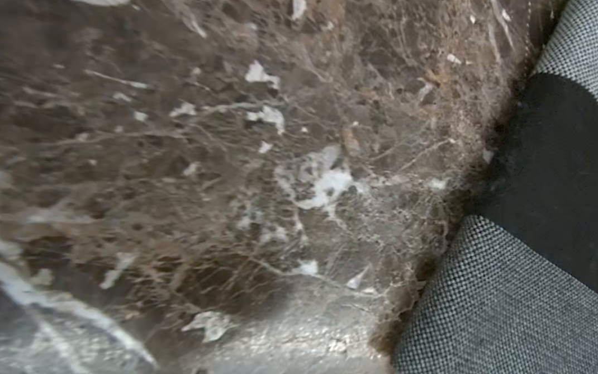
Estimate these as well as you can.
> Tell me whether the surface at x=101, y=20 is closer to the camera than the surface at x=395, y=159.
yes
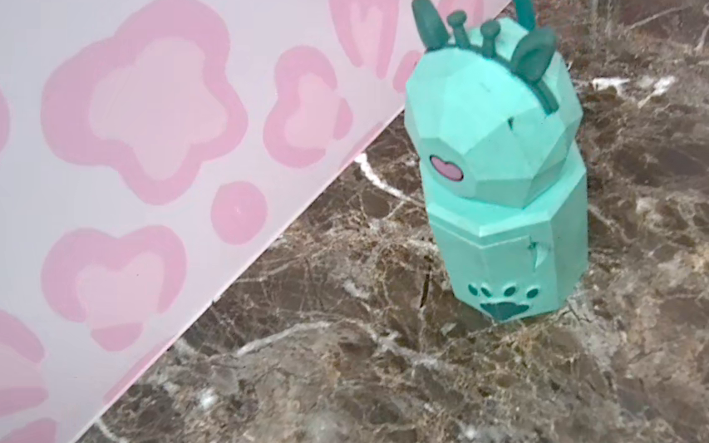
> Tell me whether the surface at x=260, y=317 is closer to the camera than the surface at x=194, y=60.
yes
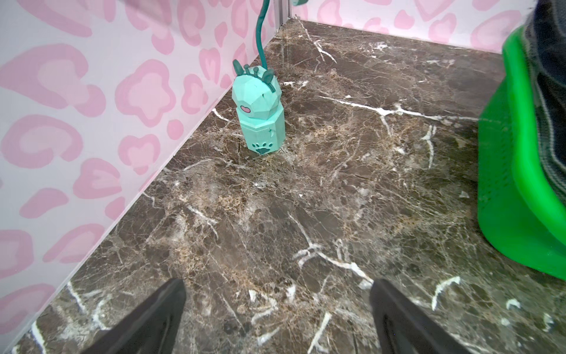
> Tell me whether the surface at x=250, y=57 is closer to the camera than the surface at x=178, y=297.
no
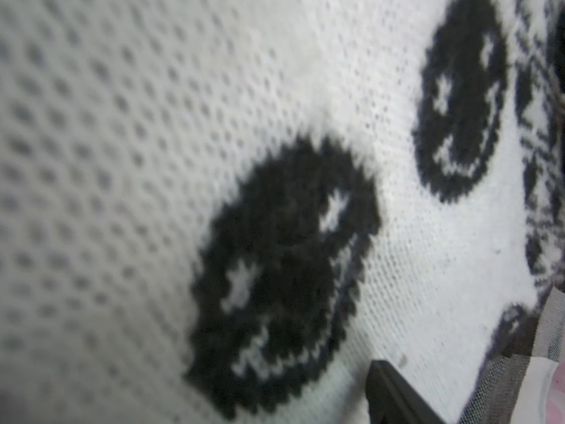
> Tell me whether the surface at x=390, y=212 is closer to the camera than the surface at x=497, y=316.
yes
